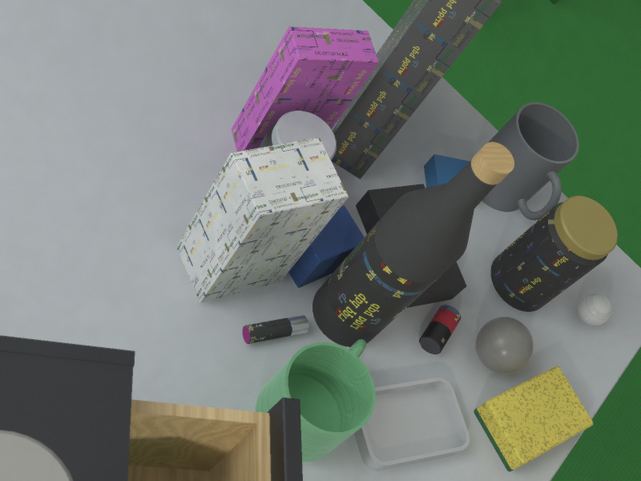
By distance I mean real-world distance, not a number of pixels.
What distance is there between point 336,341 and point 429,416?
12.1cm

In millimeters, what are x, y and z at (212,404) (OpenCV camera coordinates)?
(-100, 153, 942)

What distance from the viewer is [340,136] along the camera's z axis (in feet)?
3.624

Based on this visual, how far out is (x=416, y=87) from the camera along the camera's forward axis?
101.2cm

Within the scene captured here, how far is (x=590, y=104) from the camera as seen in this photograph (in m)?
2.686

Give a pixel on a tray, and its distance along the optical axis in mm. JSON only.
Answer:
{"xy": [413, 425], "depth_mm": 1012}

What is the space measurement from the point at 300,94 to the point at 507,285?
0.320m

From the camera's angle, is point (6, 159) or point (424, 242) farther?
point (6, 159)

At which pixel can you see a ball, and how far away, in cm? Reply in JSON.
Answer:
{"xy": [504, 345], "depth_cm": 104.1}

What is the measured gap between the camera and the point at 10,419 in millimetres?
559

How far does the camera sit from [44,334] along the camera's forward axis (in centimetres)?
91.1

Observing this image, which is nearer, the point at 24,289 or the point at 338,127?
the point at 24,289

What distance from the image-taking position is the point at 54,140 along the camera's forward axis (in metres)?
1.011

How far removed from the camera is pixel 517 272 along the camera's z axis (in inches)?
43.32

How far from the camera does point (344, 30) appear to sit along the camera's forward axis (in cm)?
99.1

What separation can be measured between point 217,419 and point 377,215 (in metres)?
0.477

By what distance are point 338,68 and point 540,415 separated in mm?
411

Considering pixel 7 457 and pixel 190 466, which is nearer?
pixel 7 457

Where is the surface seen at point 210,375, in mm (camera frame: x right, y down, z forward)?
(-104, 127, 955)

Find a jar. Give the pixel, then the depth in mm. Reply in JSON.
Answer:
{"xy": [554, 253], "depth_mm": 1050}

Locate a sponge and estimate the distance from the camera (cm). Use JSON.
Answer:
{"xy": [533, 418], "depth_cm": 104.1}
